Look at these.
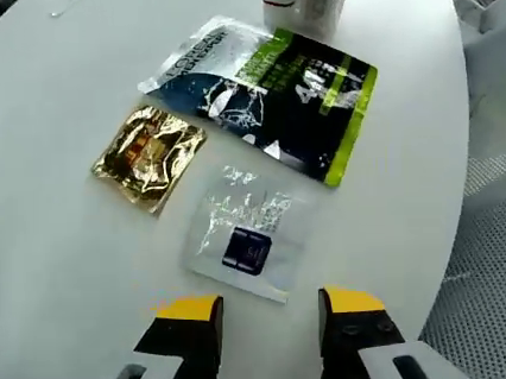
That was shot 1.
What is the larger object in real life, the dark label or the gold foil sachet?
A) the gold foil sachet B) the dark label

A) the gold foil sachet

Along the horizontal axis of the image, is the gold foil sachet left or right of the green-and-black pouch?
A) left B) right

A) left

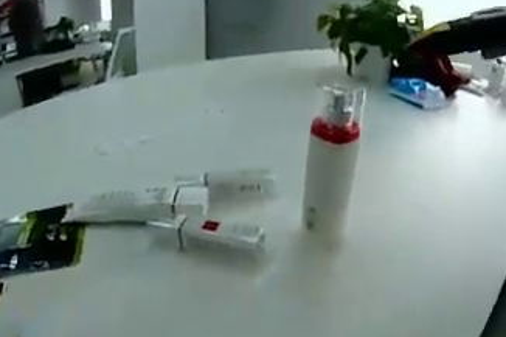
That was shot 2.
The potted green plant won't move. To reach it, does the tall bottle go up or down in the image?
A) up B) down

A) up

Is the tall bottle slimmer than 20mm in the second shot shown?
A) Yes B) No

B) No

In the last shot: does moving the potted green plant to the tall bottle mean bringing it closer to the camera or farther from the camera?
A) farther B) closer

B) closer

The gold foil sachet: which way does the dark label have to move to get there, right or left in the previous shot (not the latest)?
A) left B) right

A) left

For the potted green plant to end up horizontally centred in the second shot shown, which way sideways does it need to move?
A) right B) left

B) left

